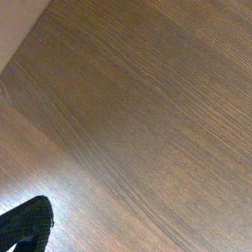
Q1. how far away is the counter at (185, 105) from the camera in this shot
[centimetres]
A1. 34.7

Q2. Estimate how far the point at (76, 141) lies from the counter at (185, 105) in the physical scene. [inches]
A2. 7.6

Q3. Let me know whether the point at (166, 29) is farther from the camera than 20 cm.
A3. yes

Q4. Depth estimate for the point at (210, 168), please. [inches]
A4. 12.8

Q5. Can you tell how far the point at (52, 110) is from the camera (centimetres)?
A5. 42.7

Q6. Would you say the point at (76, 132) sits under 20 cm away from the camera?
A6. no

